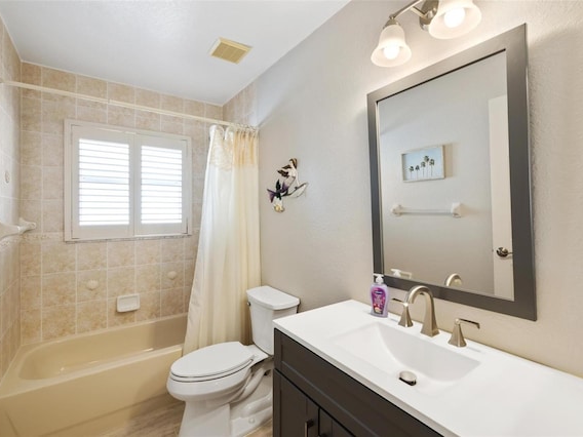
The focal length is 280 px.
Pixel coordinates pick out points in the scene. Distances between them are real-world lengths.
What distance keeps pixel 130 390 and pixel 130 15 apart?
229cm

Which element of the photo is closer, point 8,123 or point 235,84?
point 8,123

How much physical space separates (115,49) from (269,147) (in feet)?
4.02

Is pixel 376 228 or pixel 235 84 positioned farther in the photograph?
pixel 235 84

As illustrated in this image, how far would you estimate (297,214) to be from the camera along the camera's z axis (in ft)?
6.31

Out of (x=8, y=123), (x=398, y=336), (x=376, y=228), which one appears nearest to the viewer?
(x=398, y=336)

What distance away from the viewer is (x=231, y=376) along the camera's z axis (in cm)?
165

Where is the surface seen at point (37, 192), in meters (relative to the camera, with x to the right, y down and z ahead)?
(-1.91, -0.20, 2.24)

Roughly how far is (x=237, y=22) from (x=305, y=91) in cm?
55

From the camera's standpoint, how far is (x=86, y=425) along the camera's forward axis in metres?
1.80

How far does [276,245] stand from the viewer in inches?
84.4

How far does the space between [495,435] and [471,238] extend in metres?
0.64

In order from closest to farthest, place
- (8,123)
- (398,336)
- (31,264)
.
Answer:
(398,336), (8,123), (31,264)

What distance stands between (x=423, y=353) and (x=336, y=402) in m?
0.37

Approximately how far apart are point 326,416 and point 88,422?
1697 mm

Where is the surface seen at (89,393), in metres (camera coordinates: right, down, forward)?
(-1.22, 1.07, 1.80)

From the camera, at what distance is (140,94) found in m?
2.65

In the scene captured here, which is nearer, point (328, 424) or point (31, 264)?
point (328, 424)

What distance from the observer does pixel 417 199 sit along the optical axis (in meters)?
1.21

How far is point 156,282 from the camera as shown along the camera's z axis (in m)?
2.70

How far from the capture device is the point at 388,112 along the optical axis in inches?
51.2

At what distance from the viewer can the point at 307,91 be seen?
1.81 metres

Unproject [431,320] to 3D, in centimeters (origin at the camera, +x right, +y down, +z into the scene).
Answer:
(52, 38, 102)
